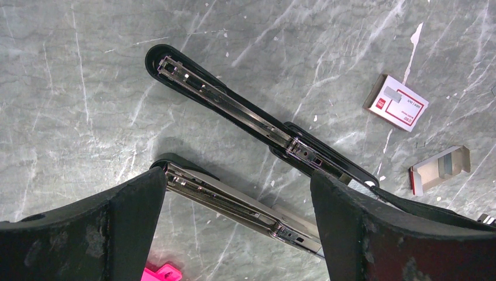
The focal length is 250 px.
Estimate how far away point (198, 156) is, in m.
0.24
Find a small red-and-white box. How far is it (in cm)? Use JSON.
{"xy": [393, 102], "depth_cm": 26.7}
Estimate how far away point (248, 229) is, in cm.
28.7
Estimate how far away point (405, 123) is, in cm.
28.0
